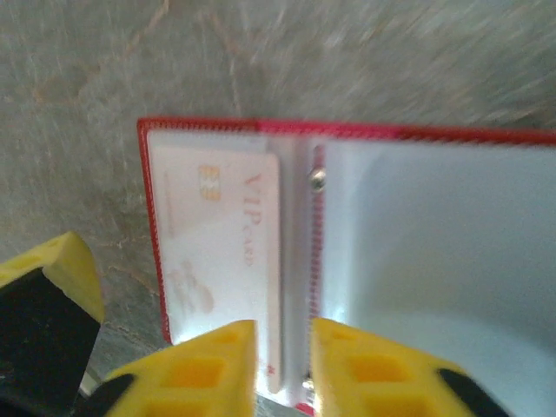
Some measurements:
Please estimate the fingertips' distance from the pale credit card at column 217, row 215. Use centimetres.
4.4
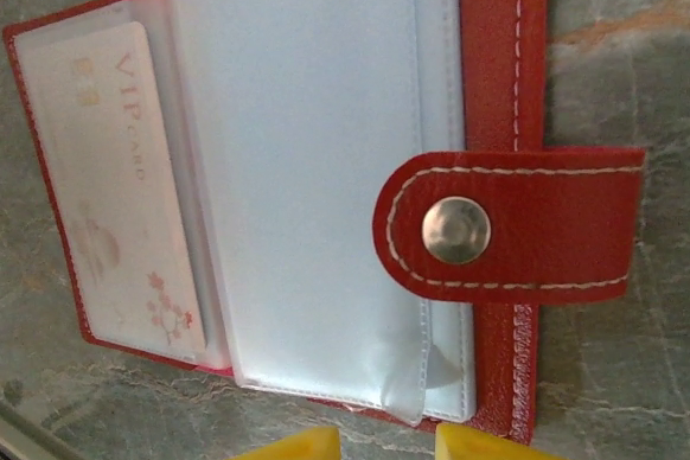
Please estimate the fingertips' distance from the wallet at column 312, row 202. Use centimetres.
5.2
